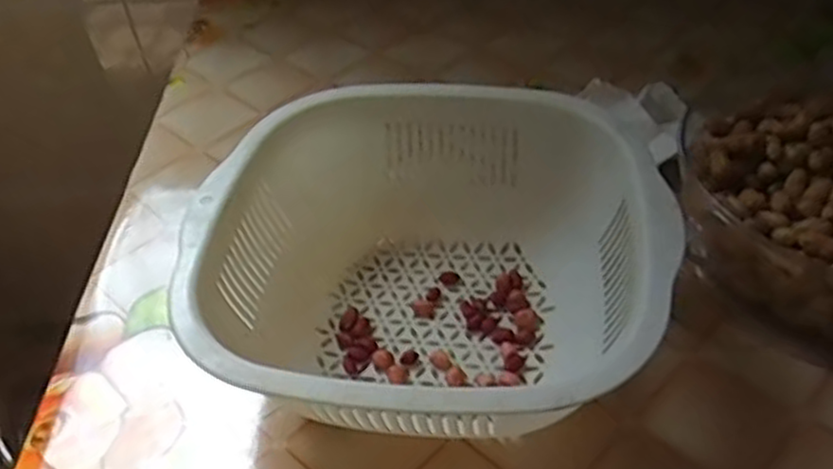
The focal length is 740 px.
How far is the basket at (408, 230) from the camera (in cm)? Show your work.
Edge pixels: (175, 259), (683, 259)
True size ≈ 30.6 cm
Size in the image = 683 − 175 = 508 px
Distance = focal length × true size / size in the image = 740 × 30.6 / 508 = 44.6 cm
